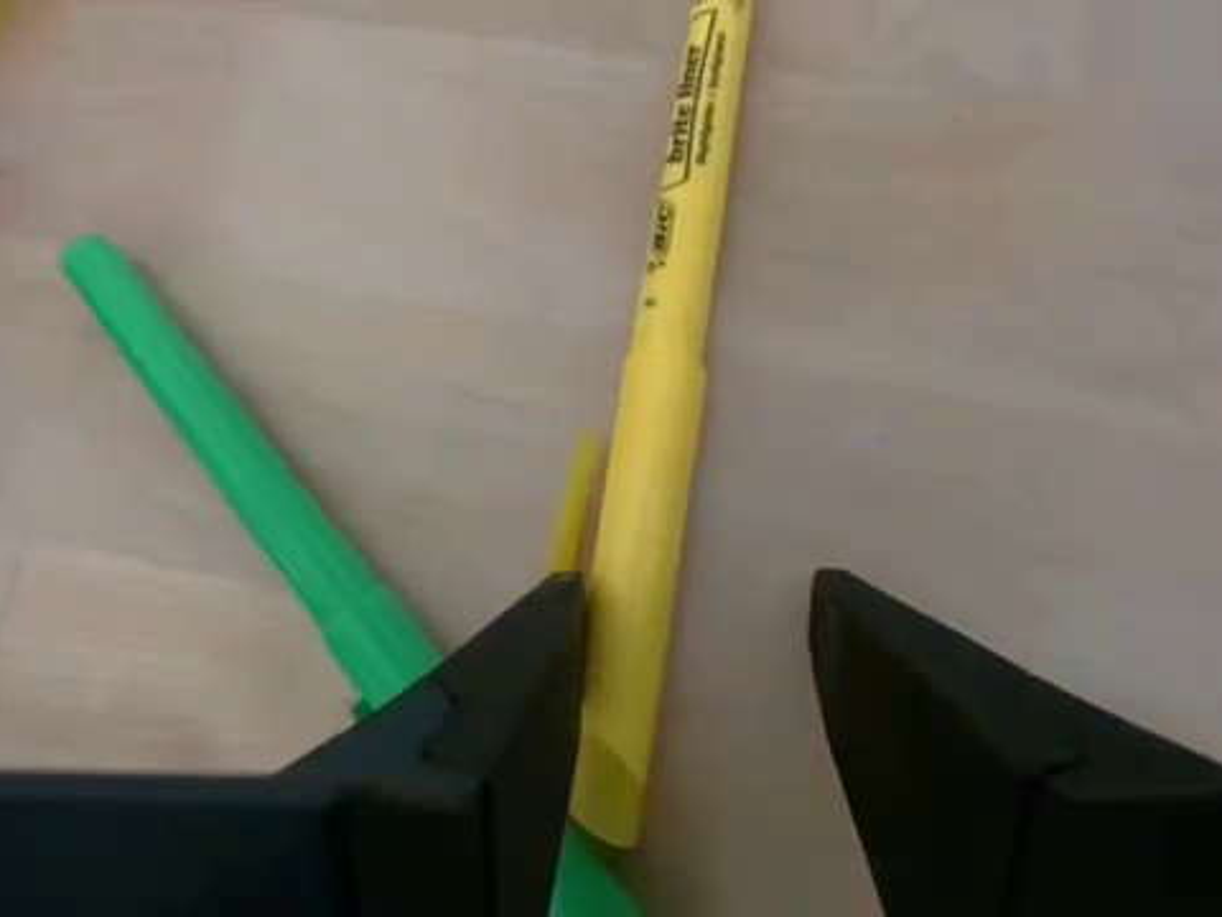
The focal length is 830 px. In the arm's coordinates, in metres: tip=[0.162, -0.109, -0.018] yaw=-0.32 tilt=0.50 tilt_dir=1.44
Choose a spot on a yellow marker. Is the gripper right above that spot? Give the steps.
Yellow marker: pixel (653, 436)
Spot straight below the gripper: (687, 604)
Offset right in the image: about -0.004 m
Offset up in the image: about 0.022 m
Image right, in the arm's axes = (cos(yaw), sin(yaw)) = (cos(-0.32), sin(-0.32)) = (0.949, -0.315)
Image up, in the arm's axes = (-sin(yaw), cos(yaw)) = (0.315, 0.949)
Move = offset right * image right + offset up * image up = -0.004 * (0.949, -0.315) + 0.022 * (0.315, 0.949) = (0.003, 0.022) m
Goal = tip + move = (0.162, -0.109) + (0.003, 0.022) = (0.165, -0.087) m
Distance to move = sqrt(0.003^2 + 0.022^2) = 0.022 m
Lined up (within 0.02 m)? 0.022 >= 0.02, so no
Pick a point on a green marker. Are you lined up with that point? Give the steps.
Green marker: pixel (250, 477)
Spot straight below the gripper: (687, 604)
Offset right in the image: about -0.060 m
Offset up in the image: about 0.017 m
Image right, in the arm's axes = (cos(yaw), sin(yaw)) = (cos(-0.32), sin(-0.32)) = (0.949, -0.315)
Image up, in the arm's axes = (-sin(yaw), cos(yaw)) = (0.315, 0.949)
Move = offset right * image right + offset up * image up = -0.060 * (0.949, -0.315) + 0.017 * (0.315, 0.949) = (-0.052, 0.035) m
Goal = tip + move = (0.162, -0.109) + (-0.052, 0.035) = (0.110, -0.074) m
Distance to move = sqrt((-0.052)^2 + 0.035^2) = 0.063 m
Lined up (within 0.02 m)? 0.063 >= 0.02, so no
